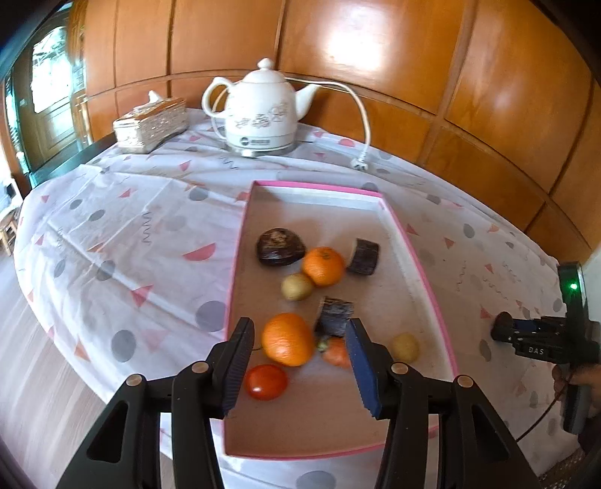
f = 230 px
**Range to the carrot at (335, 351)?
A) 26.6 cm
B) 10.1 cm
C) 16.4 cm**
C

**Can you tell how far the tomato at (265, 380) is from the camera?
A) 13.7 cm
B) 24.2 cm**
A

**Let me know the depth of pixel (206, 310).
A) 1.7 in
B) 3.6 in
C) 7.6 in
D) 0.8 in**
C

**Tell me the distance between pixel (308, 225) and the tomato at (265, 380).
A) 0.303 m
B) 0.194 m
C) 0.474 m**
B

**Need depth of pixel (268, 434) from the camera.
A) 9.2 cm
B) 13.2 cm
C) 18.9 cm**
B

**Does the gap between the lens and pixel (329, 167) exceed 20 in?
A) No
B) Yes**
A

